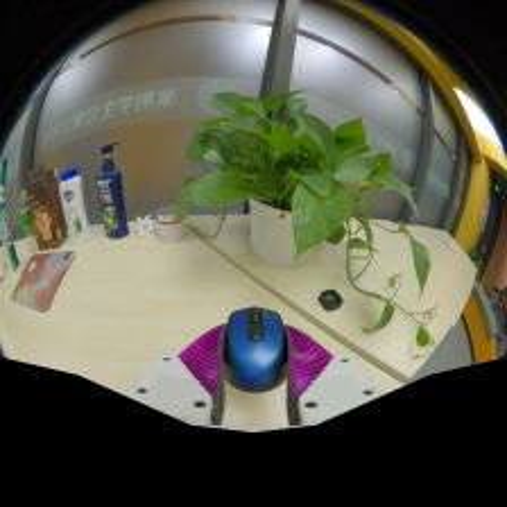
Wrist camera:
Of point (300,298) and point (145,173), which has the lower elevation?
point (300,298)

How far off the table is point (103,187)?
approximately 14.3 cm

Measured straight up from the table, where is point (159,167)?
approximately 13.6 cm

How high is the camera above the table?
approximately 25.4 cm

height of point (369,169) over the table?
approximately 24.1 cm

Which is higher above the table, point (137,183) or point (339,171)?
point (339,171)

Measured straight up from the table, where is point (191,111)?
approximately 31.3 cm

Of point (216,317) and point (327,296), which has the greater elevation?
point (327,296)

